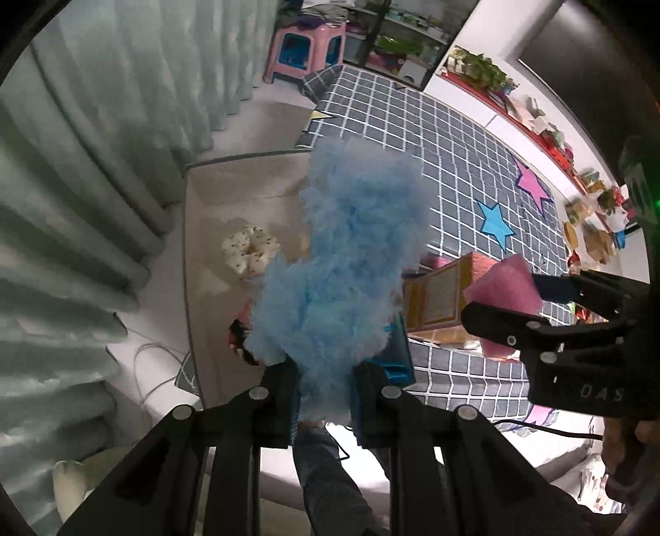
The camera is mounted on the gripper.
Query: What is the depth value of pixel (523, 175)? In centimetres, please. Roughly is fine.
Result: 55cm
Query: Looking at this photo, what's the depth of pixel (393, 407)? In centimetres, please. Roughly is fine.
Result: 7cm
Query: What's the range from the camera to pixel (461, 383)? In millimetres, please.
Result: 349mm
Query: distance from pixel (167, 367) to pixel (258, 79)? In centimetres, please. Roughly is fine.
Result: 153cm
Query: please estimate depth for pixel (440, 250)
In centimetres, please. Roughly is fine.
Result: 41cm
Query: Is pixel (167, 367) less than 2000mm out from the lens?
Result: Yep
